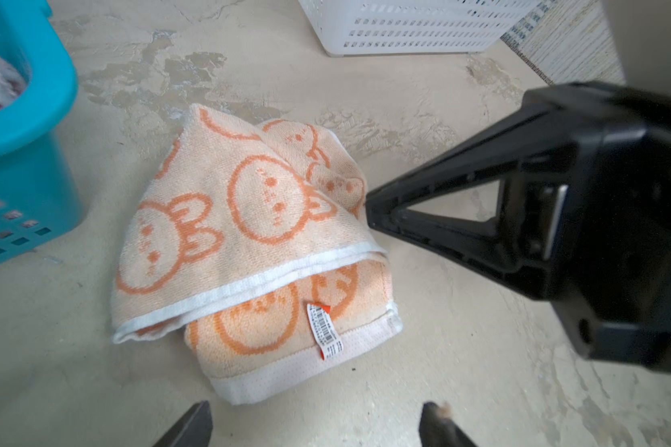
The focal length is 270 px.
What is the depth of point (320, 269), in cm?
15.6
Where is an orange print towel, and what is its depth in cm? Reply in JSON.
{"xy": [249, 240], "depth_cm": 14.6}
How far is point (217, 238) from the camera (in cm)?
15.2
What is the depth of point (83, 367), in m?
0.151
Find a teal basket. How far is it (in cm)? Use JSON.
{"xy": [13, 205], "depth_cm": 12.6}
